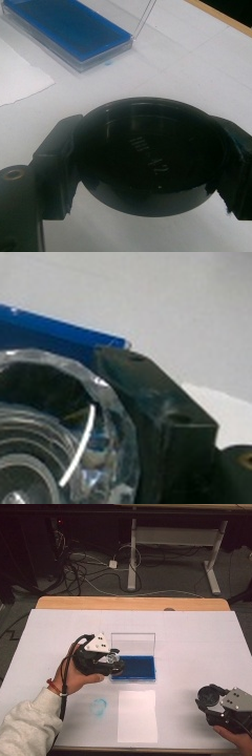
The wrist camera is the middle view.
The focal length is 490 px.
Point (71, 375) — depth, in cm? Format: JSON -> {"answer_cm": 10.3}
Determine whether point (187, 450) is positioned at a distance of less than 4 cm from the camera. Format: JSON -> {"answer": false}
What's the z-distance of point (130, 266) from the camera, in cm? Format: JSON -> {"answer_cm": 29.0}
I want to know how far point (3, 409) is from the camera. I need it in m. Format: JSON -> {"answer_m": 0.101}
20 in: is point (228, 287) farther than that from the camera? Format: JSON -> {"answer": false}
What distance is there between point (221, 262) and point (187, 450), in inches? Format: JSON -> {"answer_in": 9.1}
